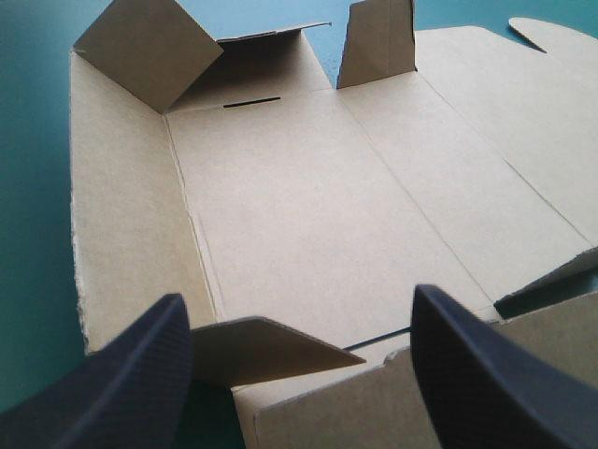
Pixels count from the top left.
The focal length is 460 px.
(1) depth from camera for point (119, 427)
A rough figure will do. Tell me briefly.
Solution: Approximately 3 in.
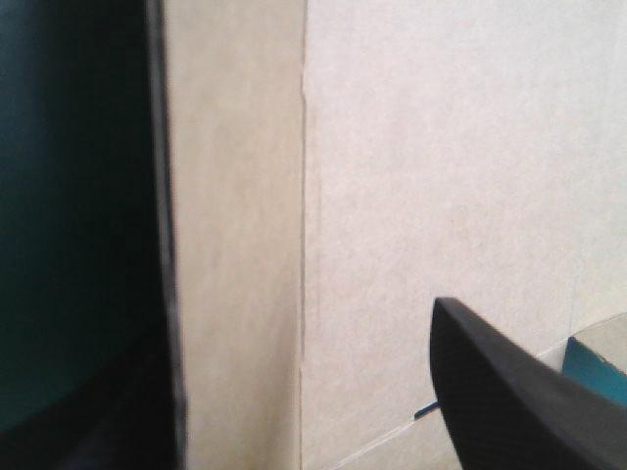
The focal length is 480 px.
(2) depth from camera for point (435, 429)
A rough figure will do. Tell me briefly.
Solution: Approximately 9 in.
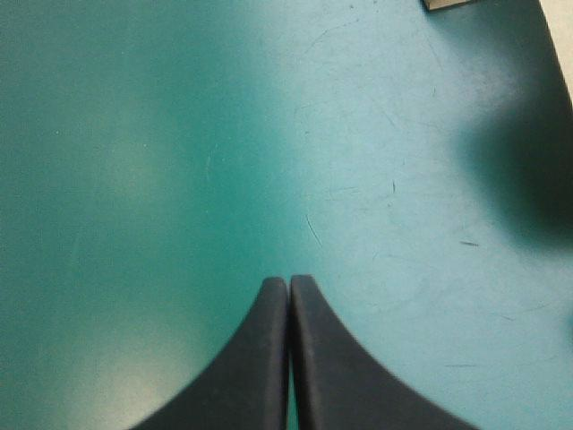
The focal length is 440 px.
(3) depth from camera for point (265, 173)
A rough figure will do. Tell me briefly.
Solution: Approximately 11 in.
